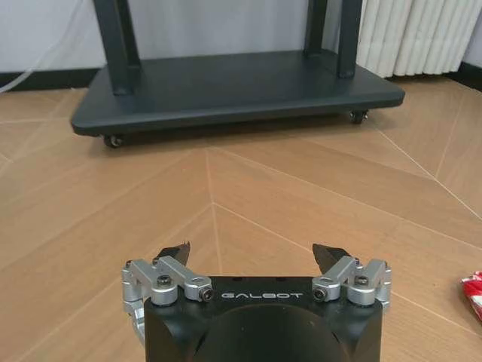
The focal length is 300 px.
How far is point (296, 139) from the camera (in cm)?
64.1
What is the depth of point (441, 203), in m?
0.47
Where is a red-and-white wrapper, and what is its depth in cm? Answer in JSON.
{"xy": [472, 283], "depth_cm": 32.1}
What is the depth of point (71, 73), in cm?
89.9
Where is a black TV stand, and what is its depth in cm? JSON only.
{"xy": [136, 94], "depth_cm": 63.7}
